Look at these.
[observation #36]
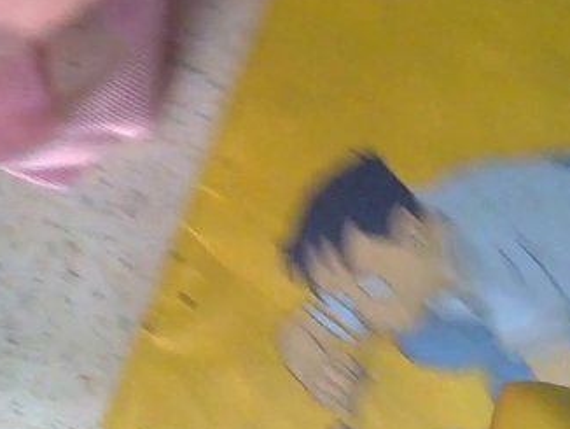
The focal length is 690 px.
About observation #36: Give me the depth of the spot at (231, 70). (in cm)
17 centimetres
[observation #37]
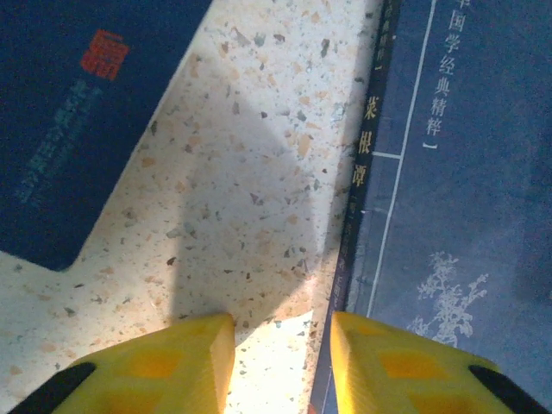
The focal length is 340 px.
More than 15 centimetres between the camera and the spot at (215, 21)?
No
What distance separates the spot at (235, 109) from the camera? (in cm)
8 centimetres
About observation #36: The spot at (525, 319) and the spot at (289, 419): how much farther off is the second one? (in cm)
3 centimetres
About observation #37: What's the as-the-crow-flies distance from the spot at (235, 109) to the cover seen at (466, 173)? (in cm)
7 centimetres
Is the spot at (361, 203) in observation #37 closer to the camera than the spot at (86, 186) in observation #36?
Yes
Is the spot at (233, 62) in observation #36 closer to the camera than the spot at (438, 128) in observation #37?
No
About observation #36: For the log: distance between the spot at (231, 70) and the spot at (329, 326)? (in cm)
7 centimetres
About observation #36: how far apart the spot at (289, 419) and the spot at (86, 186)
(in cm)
9 centimetres
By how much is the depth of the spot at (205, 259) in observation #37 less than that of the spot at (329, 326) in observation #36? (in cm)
8 centimetres
